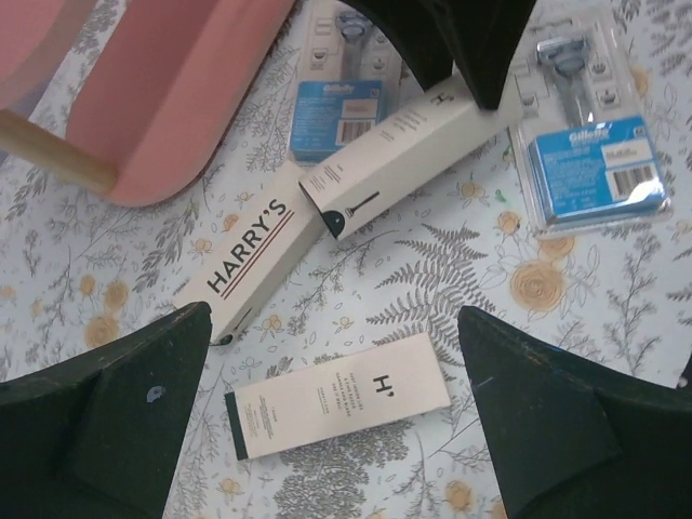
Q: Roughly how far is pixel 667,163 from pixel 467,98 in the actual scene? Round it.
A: 0.18 m
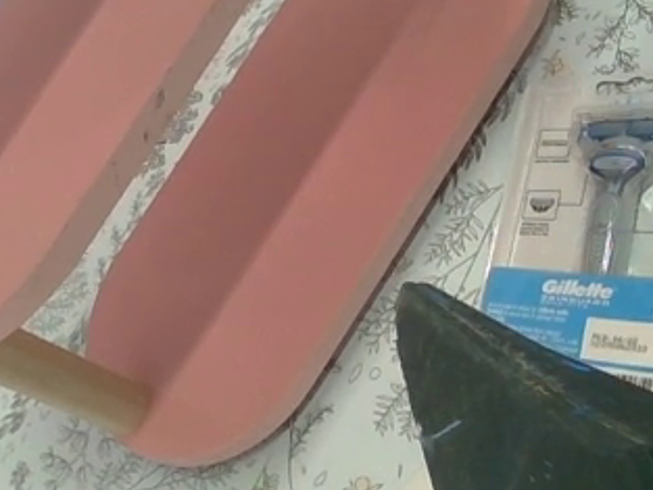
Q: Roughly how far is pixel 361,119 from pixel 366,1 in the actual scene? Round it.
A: 0.09 m
